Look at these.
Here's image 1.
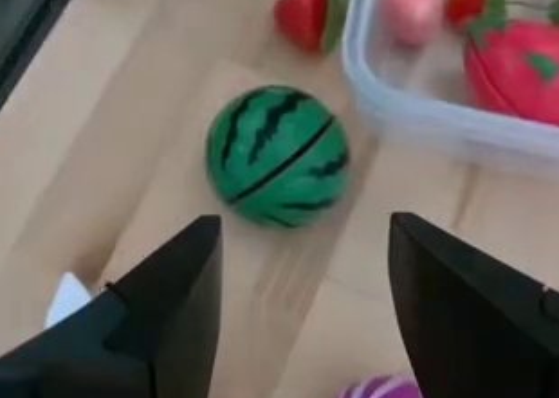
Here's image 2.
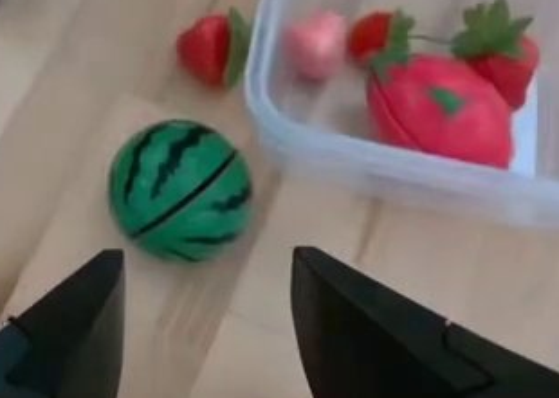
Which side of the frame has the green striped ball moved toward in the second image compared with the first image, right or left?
left
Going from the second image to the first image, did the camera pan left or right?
left
